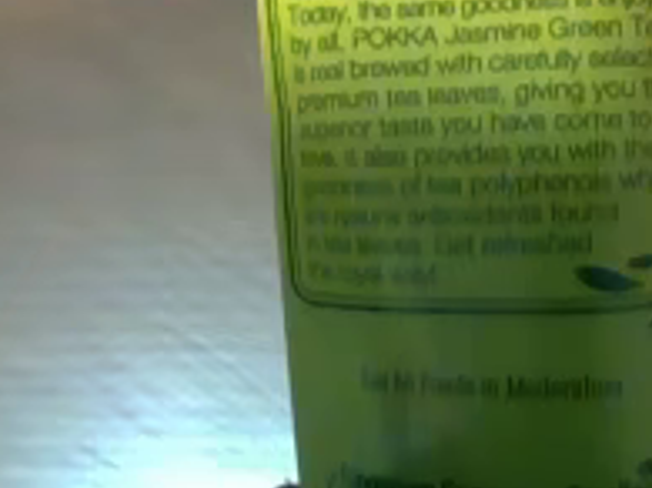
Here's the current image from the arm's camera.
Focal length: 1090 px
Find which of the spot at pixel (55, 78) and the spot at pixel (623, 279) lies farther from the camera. The spot at pixel (55, 78).
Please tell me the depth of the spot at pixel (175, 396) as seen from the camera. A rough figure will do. 197 millimetres.
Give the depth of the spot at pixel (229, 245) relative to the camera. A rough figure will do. 193 millimetres.
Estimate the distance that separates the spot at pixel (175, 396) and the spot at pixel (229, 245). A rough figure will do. 28 millimetres.
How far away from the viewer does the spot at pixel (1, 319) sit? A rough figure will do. 200 millimetres.
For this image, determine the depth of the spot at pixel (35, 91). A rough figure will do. 195 millimetres.
